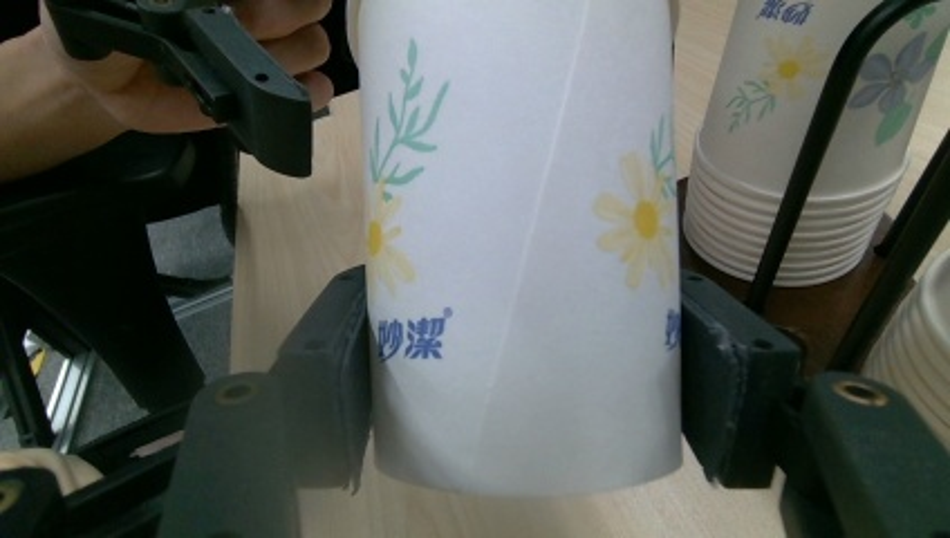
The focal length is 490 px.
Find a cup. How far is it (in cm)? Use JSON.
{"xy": [520, 245], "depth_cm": 5.9}
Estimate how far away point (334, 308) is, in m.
0.074
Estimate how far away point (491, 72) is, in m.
0.059
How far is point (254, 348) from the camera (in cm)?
24.8
